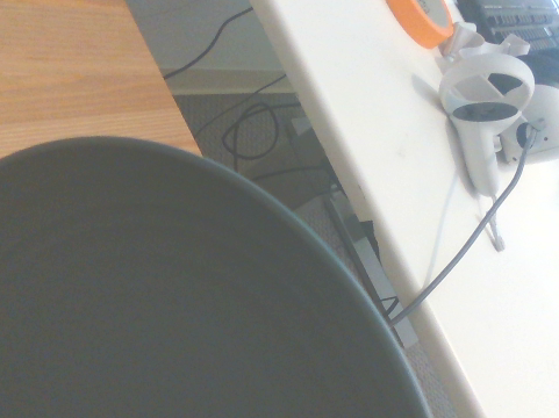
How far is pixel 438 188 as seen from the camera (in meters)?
0.669

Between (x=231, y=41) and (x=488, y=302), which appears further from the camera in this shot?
(x=231, y=41)

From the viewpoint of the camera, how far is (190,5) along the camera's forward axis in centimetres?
139.5

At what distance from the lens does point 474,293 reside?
0.625 metres

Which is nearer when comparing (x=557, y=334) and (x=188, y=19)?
(x=557, y=334)

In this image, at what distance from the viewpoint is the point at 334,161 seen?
1.891 ft

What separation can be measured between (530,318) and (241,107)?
1.301 m

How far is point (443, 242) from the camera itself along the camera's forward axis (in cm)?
62.4

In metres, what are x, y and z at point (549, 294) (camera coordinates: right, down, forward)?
(0.292, 0.093, 0.755)

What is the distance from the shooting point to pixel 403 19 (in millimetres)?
780

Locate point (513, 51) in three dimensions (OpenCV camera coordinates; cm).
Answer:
(29.2, -19.7, 88.7)

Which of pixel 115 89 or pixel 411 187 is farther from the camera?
pixel 411 187

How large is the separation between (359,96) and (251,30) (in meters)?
1.049

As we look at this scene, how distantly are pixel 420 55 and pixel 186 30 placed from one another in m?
0.786

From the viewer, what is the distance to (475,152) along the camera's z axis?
0.721m

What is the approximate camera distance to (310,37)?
0.613m

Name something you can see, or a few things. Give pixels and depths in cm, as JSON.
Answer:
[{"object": "white headset", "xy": [497, 101], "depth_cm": 76.8}, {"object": "white desk", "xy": [393, 124], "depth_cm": 65.7}]

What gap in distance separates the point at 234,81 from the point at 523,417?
1346 mm
